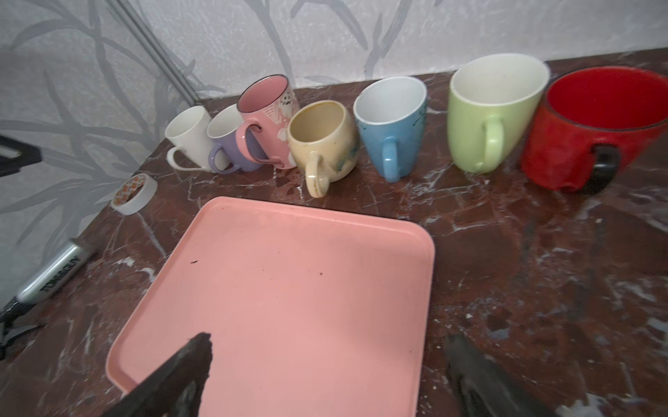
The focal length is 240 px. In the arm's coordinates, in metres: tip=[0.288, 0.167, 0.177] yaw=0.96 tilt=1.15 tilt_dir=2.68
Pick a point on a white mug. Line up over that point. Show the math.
White mug: at (191, 146)
Going straight down, the gripper lands at: (379, 376)
Offset right in the picture ≈ -0.268 m
Offset up in the picture ≈ 0.319 m
Picture right, in the arm's axes = (cos(yaw), sin(yaw)) = (cos(0.96), sin(0.96)) = (0.574, 0.819)
Picture up, in the arm's axes = (-sin(yaw), cos(yaw)) = (-0.819, 0.574)
Move = offset right × picture right + offset up × picture up = -0.268 × (0.574, 0.819) + 0.319 × (-0.819, 0.574) = (-0.415, -0.036) m
Goal = tip + move = (0.288, 0.167) + (-0.415, -0.036) = (-0.127, 0.131) m
Length of the move = √((-0.415)² + (-0.036)²) = 0.417 m
Already lined up (within 0.02 m)? 0.417 ≥ 0.02, so no
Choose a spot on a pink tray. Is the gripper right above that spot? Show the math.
Pink tray: at (304, 287)
Going straight down, the gripper lands at: (379, 376)
Offset right in the picture ≈ -0.078 m
Offset up in the picture ≈ 0.089 m
Picture right, in the arm's axes = (cos(yaw), sin(yaw)) = (cos(0.96), sin(0.96)) = (0.574, 0.819)
Picture up, in the arm's axes = (-sin(yaw), cos(yaw)) = (-0.819, 0.574)
Move = offset right × picture right + offset up × picture up = -0.078 × (0.574, 0.819) + 0.089 × (-0.819, 0.574) = (-0.118, -0.013) m
Goal = tip + move = (0.288, 0.167) + (-0.118, -0.013) = (0.170, 0.154) m
Length of the move = √((-0.118)² + (-0.013)²) = 0.119 m
Lined up (within 0.02 m)? 0.119 ≥ 0.02, so no
